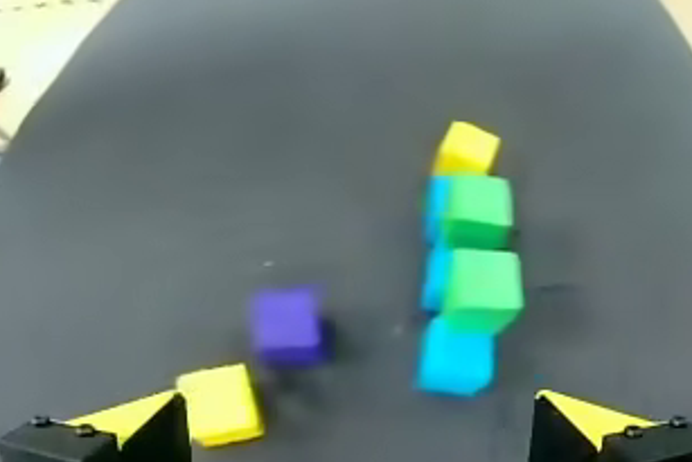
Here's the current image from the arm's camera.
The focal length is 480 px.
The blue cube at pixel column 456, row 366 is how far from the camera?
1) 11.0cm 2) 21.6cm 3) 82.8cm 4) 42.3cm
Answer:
2) 21.6cm
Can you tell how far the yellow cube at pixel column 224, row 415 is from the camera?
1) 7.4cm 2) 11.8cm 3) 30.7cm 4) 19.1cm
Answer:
4) 19.1cm
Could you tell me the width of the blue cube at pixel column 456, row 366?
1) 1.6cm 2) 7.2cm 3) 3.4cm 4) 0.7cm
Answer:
3) 3.4cm
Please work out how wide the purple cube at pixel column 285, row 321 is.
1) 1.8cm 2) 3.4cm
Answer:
2) 3.4cm
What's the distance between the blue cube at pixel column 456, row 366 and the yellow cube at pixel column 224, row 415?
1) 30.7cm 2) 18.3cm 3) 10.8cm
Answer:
3) 10.8cm
